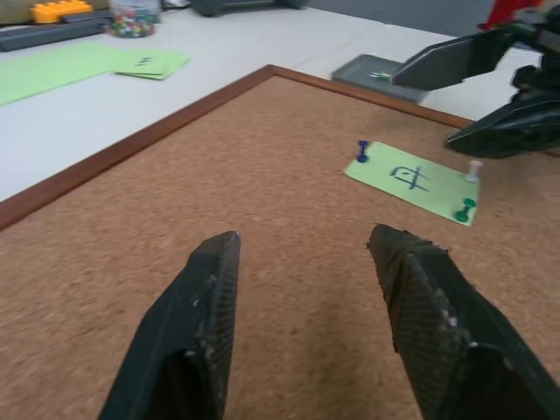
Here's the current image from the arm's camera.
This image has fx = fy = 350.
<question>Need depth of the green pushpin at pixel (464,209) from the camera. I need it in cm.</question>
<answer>approx. 18.5 cm</answer>
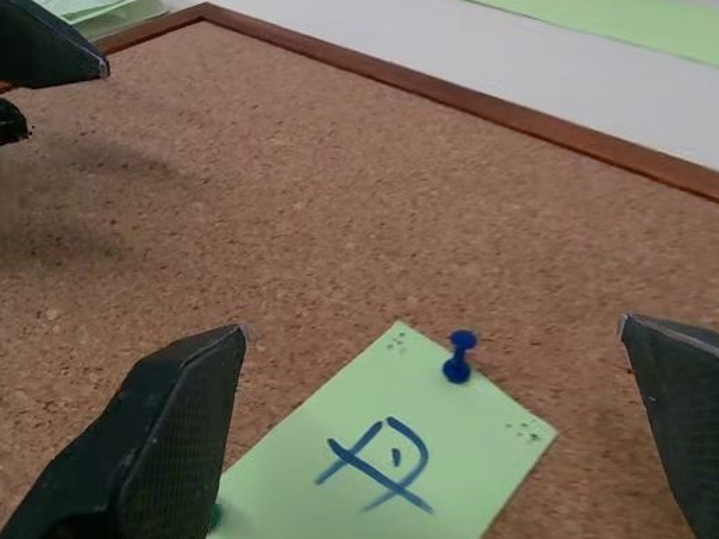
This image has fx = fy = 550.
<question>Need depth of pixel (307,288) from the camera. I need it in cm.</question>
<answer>approx. 17.0 cm</answer>
